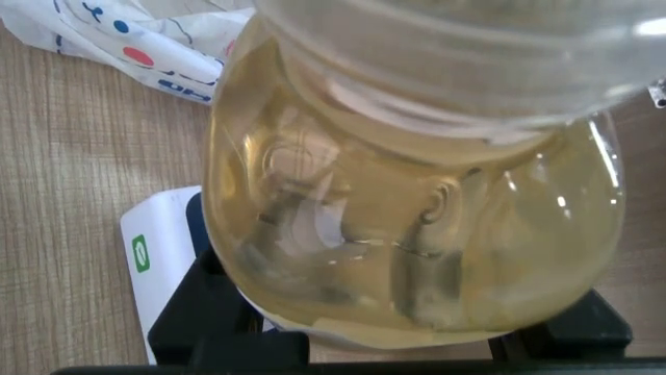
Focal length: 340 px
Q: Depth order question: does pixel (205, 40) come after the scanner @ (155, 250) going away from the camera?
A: Yep
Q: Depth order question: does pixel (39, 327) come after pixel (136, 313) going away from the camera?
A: Nope
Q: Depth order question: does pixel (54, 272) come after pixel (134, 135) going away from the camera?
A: Nope
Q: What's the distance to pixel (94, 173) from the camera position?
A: That's 18.7 cm.
